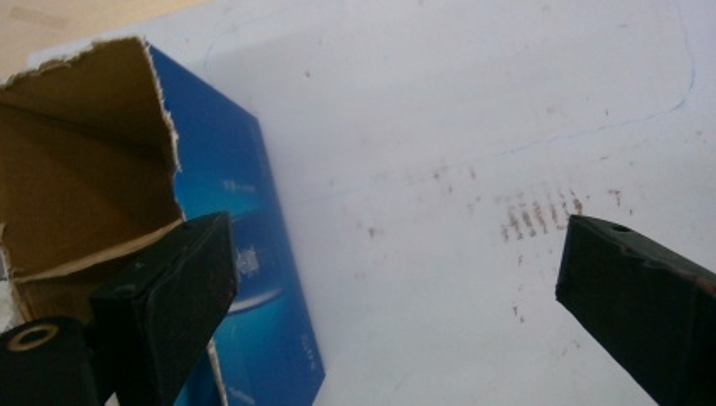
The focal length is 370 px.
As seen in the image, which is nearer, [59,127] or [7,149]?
[7,149]

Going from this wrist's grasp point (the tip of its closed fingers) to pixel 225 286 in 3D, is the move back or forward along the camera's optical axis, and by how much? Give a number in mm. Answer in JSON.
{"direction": "back", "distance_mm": 25}

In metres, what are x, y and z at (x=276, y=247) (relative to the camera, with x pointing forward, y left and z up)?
(0.295, 0.066, -0.036)

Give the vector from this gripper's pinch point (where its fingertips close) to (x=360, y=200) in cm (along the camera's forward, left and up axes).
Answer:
(22.0, 0.8, 1.0)

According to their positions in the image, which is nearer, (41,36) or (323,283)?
(323,283)

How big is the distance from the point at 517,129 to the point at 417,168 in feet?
0.31

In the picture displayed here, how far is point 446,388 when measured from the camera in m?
0.33

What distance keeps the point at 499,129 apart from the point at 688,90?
0.16 m

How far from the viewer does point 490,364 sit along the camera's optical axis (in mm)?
324

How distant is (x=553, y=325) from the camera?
319mm

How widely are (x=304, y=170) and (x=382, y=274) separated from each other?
11.9 cm

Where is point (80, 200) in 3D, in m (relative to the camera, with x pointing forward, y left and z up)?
(0.237, 0.181, 0.002)

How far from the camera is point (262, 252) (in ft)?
0.87

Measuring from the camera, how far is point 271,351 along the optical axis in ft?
0.77

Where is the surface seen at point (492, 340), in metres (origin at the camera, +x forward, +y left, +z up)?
(0.324, -0.119, -0.122)

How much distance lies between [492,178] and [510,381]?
180 mm

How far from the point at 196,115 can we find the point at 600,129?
32.1 cm

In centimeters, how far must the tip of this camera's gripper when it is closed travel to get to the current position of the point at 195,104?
16.1

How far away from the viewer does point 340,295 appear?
0.34 meters

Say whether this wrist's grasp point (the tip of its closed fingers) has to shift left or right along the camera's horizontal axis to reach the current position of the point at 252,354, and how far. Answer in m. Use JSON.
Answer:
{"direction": "left", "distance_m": 0.070}

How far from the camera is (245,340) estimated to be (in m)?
0.20

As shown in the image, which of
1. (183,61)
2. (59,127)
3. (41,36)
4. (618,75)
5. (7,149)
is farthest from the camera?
(41,36)

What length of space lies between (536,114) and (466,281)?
0.16 metres

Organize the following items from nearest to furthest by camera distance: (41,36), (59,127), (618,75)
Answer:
(59,127), (618,75), (41,36)

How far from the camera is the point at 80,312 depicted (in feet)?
0.70

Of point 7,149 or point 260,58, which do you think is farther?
point 260,58

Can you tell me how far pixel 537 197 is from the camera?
320 mm
